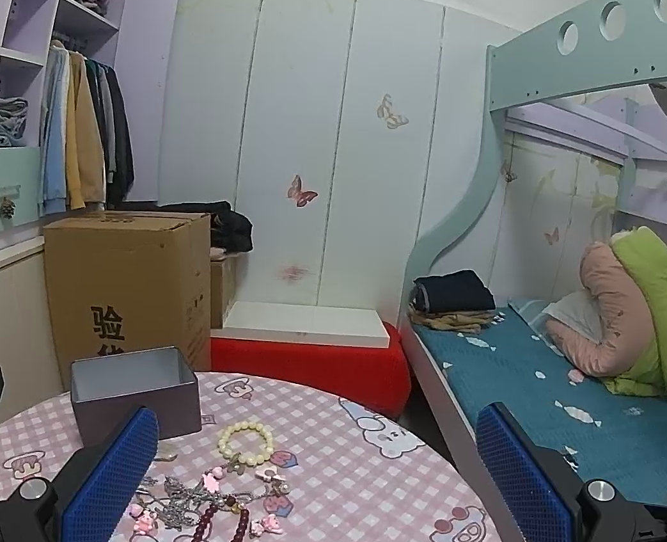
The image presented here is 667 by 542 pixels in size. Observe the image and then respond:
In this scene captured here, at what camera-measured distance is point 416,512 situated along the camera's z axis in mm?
320

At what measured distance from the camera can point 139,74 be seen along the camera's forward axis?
1364 millimetres

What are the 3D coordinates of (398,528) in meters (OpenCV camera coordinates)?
(0.062, 0.231, 0.300)

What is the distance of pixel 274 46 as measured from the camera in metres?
1.46

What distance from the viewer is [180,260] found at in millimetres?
972

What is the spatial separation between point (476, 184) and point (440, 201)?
0.600 ft

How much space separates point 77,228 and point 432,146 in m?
1.39

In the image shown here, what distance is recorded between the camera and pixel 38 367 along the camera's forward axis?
2.956 ft

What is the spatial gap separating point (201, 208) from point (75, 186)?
0.47 m

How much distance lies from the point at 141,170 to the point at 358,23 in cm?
111.2

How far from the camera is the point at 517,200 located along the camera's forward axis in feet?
5.56

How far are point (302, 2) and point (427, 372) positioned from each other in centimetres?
158.5

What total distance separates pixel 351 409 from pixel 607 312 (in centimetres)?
122.3

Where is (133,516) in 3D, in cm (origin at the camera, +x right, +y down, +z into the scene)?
(-17.8, 21.7, 26.9)

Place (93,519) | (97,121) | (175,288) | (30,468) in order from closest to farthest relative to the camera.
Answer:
(93,519)
(30,468)
(175,288)
(97,121)

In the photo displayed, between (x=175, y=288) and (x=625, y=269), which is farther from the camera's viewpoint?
(x=625, y=269)

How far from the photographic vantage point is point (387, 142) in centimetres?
160.7

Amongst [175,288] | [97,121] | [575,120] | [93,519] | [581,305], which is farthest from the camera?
[575,120]

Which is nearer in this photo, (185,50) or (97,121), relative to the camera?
(97,121)

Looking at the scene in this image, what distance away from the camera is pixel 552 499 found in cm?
6.4

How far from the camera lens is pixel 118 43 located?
4.256 ft

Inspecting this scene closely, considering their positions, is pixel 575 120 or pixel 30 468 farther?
pixel 575 120

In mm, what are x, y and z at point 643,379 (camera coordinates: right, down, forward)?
(1121, 364, 1055)
